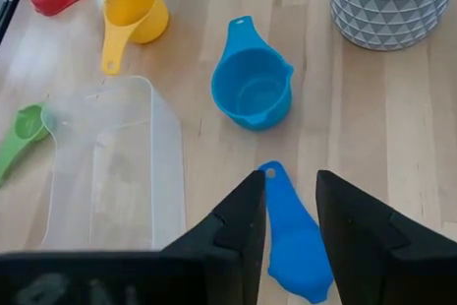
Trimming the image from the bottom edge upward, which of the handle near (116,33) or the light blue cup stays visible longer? The handle.
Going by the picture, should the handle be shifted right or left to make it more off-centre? Left.
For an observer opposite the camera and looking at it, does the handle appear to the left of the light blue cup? No.
